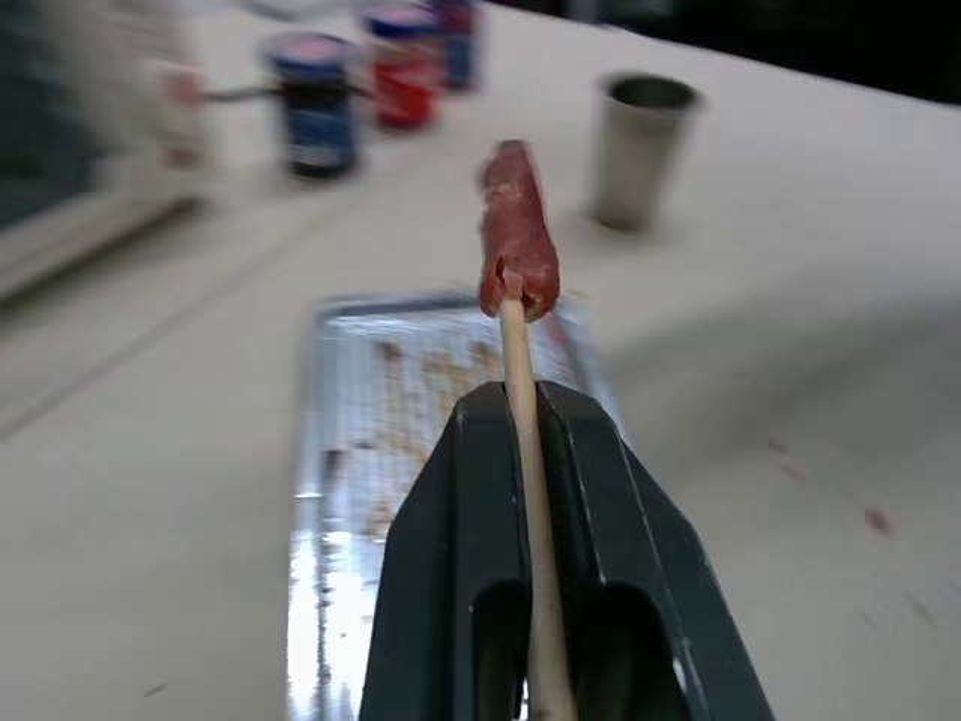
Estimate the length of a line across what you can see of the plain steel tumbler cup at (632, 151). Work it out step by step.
Actual size ≈ 4.8 cm
Endpoints: (596, 147), (675, 157)
Size in pixels = sqrt((675 - 596)^2 + (157 - 147)^2) = 80 px
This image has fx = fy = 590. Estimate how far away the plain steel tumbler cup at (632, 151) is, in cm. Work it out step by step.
Distance = focal length * actual size / size in pixels = 590 * 4.8 / 80 = 35.4 cm
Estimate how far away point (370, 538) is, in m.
0.210
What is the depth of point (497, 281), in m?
0.123
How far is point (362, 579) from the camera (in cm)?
20.0
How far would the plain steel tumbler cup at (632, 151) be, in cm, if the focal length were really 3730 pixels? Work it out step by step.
Distance = focal length * actual size / size in pixels = 3730 * 4.8 / 80 = 223.8 cm
